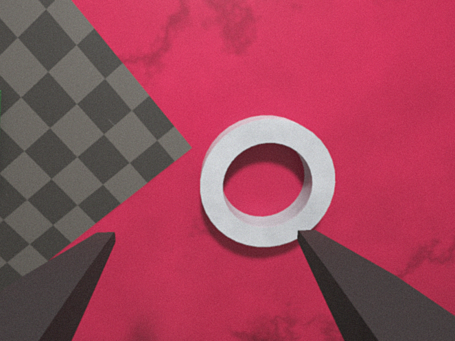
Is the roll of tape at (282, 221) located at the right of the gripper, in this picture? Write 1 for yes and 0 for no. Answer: 1
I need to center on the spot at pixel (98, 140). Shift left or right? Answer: left
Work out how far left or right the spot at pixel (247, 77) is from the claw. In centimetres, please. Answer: right by 3.5
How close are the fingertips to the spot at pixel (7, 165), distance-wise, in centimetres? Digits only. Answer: 22.8
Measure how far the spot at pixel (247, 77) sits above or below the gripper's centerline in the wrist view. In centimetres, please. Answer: up by 7.1
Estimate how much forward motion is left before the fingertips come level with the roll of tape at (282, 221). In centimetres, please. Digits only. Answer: 12.5
